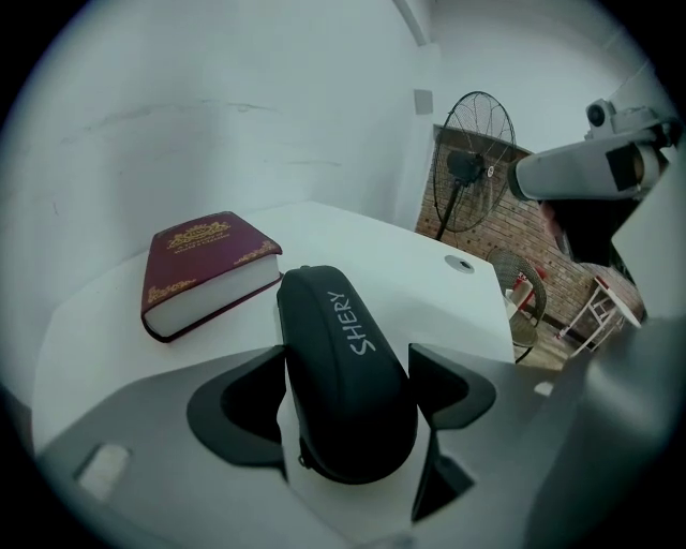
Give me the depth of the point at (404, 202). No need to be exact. 147 centimetres
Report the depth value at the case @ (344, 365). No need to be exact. 9 centimetres
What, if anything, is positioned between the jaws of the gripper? A black, rounded, elongated case marked "SHERY" is between the jaws.
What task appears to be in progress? Picking up or placing an object
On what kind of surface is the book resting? The book is resting on a smooth white tabletop beside a pale wall.
